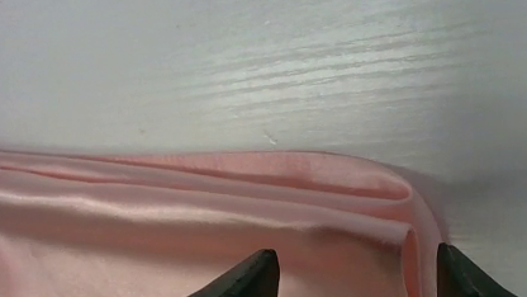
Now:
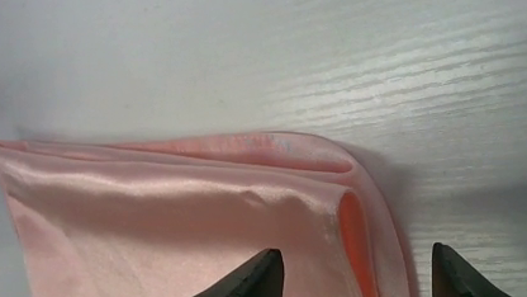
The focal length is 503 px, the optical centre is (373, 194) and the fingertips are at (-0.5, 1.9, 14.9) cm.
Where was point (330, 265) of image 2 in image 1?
[371, 291]
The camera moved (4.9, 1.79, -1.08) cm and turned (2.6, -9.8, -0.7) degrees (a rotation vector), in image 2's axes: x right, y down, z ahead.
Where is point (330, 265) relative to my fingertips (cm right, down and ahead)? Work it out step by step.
Same point in image 1: (371, 291)
Lens distortion: small
With the camera's turn undone = (371, 291) rotated by (-2.6, 9.8, 0.7) degrees = (457, 317)
Shift in x = 457 − 330 = 127 px
Pixels from centre = 457 − 373 = 84 px
Depth = (focal length × move right − pixels from centre × move ahead) / shift = (503 × 4.9 − 84 × (-1.08)) / 127 = (2464.7 − (-90.72)) / 127 = 2555.42 / 127 = 20.1 cm
Right of the camera = (x − centre x) × depth / focal length = (330 − 373) × 20.1 / 503 = -1.7 cm
Down from the camera = (y − centre y) × depth / focal length = (265 − 194) × 20.1 / 503 = 2.8 cm
Offset = (right, down, depth) − fingertips = (-1.7, 2.8, 20.1) − (-0.5, 1.9, 14.9) = (-1.2, 0.9, 5.2) cm
Between the fingers? no
